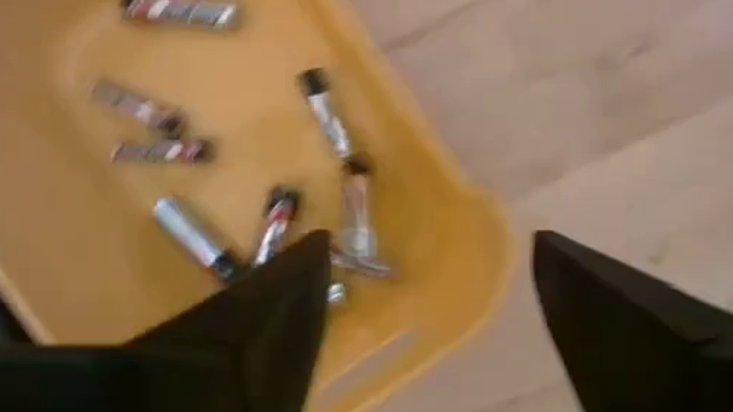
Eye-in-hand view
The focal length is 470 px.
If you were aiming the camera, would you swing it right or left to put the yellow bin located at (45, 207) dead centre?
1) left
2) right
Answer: 1) left
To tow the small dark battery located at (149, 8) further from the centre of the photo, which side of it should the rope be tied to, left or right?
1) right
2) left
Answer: 2) left
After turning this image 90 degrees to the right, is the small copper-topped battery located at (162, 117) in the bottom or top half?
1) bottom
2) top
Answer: 2) top
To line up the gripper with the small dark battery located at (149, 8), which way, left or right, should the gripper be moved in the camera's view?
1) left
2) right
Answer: 1) left
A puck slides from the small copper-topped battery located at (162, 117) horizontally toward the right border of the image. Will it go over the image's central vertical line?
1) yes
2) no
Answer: 1) yes
